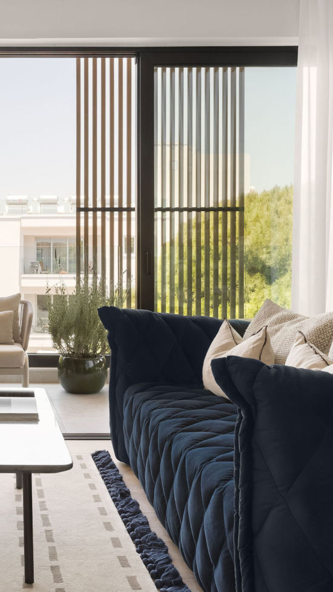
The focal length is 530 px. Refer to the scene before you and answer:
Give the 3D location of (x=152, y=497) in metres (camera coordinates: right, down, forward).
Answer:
(-0.05, 0.79, 2.08)

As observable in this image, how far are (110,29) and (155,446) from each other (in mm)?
3160

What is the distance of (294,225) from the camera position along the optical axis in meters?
3.90

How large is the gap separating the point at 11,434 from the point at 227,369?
3.55 feet

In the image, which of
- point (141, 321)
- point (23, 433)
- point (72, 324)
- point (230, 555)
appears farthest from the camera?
point (72, 324)

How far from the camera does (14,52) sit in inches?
159

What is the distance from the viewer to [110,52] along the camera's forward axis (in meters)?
4.05

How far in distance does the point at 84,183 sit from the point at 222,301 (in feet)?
6.11

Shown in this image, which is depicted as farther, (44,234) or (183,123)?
(44,234)

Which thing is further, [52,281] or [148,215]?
[52,281]

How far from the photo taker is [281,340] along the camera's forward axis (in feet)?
7.45

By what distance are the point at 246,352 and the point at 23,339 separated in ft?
8.58

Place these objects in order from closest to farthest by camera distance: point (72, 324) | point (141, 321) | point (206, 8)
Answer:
point (141, 321)
point (206, 8)
point (72, 324)

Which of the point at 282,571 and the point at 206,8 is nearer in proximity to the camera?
the point at 282,571

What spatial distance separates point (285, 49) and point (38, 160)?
4.29 m

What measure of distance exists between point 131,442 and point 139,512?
14.2 inches

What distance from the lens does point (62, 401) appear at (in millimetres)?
4293

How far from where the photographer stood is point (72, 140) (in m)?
4.88

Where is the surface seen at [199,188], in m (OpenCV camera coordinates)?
(0.26, -0.84, 4.10)

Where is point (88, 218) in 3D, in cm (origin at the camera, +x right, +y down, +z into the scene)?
(-73, -73, 496)

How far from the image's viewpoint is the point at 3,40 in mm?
3912

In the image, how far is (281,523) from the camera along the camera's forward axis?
1.03 metres

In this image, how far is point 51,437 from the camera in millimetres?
1779
